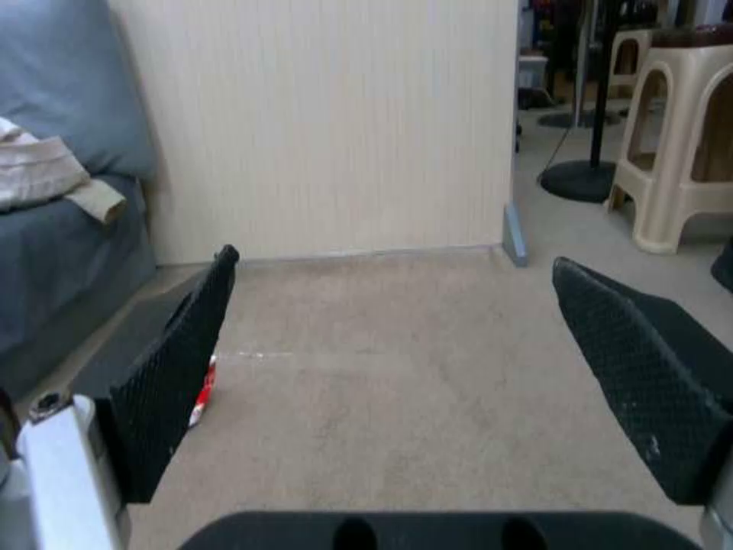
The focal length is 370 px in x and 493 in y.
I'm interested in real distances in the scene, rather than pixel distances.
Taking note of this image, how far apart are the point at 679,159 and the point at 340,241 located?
1.007 metres

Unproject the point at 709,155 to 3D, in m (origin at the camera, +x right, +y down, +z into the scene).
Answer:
(1.057, -0.279, 1.138)

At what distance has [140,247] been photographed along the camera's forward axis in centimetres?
119.7

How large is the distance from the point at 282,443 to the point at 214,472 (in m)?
0.119

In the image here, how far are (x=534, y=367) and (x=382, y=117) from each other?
689 millimetres

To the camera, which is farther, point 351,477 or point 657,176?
point 657,176

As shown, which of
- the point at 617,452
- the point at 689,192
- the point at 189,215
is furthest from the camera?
the point at 189,215

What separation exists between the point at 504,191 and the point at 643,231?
42.2 cm

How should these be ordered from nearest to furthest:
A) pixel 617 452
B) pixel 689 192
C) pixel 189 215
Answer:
pixel 617 452 → pixel 689 192 → pixel 189 215

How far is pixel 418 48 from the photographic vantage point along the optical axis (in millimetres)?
1069

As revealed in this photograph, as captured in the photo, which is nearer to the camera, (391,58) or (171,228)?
(391,58)

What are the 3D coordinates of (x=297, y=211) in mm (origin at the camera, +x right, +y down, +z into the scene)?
(-232, -160, 1235)

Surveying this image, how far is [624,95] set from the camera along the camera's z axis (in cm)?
320.5

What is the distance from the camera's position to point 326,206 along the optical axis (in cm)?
122.6

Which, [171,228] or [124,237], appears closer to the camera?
[124,237]

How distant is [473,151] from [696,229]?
0.756 metres

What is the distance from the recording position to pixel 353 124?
1.142 m

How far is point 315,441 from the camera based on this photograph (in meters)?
0.678

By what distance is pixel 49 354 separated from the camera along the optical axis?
2.916ft

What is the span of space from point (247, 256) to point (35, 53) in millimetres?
688

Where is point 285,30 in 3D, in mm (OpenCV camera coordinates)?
(-235, -531, 1069)

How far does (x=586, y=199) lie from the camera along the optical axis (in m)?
1.450

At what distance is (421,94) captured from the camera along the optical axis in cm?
110.5
